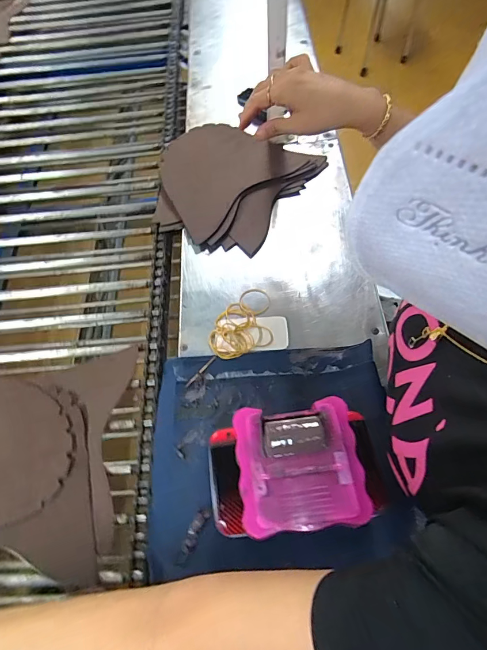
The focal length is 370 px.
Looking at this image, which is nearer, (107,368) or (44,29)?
(107,368)

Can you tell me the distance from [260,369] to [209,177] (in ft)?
1.210

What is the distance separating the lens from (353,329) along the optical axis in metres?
0.523

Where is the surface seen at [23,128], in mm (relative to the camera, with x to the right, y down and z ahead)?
(-487, -436, 814)

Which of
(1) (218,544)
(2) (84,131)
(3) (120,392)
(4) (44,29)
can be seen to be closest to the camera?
(1) (218,544)

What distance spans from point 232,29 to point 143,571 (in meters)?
1.139

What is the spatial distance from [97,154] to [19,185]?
164 millimetres

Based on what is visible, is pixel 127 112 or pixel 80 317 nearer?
pixel 80 317

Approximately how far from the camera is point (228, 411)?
0.474 meters

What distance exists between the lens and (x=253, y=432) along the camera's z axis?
1.107 feet

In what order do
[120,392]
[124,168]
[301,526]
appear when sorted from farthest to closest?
[124,168] > [120,392] > [301,526]

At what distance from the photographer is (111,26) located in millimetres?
989

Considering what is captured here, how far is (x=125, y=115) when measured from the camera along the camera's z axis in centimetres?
79.6

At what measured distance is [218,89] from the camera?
815 millimetres

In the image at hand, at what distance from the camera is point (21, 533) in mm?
438

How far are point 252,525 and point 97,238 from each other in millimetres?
564

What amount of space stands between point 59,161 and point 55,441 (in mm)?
569

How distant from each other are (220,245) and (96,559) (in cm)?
46.0

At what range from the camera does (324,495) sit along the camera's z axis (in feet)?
1.021

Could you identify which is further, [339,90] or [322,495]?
[339,90]

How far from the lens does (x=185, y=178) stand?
650mm

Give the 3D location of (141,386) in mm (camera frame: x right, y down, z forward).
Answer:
(-146, 88, 527)

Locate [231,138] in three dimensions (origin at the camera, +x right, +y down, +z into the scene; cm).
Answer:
(-2.3, -35.7, 70.3)
